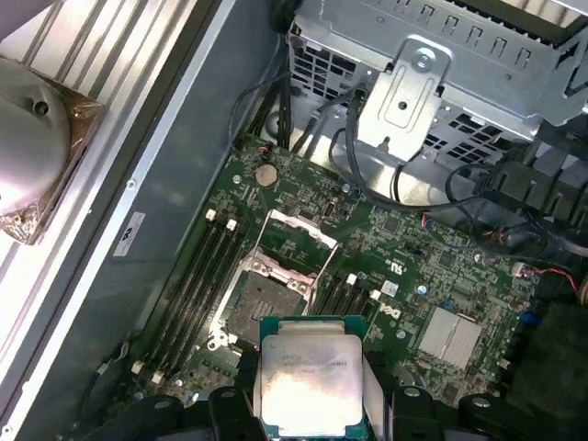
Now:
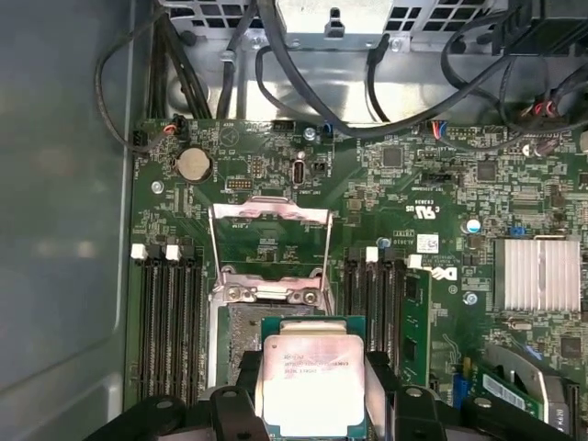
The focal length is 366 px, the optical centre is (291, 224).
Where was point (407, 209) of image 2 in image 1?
[386, 261]
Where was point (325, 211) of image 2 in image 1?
[335, 241]
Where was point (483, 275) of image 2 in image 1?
[415, 323]
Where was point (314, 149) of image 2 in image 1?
[345, 198]
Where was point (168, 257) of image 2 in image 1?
[227, 226]
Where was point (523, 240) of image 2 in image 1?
[449, 312]
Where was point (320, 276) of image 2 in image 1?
[314, 278]
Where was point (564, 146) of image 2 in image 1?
[501, 265]
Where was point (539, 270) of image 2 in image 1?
[450, 335]
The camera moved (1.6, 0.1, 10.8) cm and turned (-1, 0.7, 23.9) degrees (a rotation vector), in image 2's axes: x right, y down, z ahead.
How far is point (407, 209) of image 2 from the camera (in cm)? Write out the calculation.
Same point in image 1: (386, 261)
Lens distortion: small
Corrected for the turn = (386, 261) rotated by (1, -0.7, -23.9) degrees = (387, 214)
Parallax in x = 387 - 407 = -20 px
Pixels from centre = 387 - 291 = 96 px
Depth = (focal length * move right - pixels from centre * move ahead) / parallax = (366 * 1.6 - 96 * 10.8) / (-20) = (585.6 - 1036.8) / (-20) = -451.2 / (-20) = 22.6 cm
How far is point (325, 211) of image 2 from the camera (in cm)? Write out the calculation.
Same point in image 1: (335, 241)
Lens distortion: small
Corrected for the turn = (335, 241) rotated by (1, -0.7, -23.9) degrees = (332, 216)
Parallax in x = 332 - 325 = 7 px, too small to triangulate
Depth by eye: about 22.2 cm
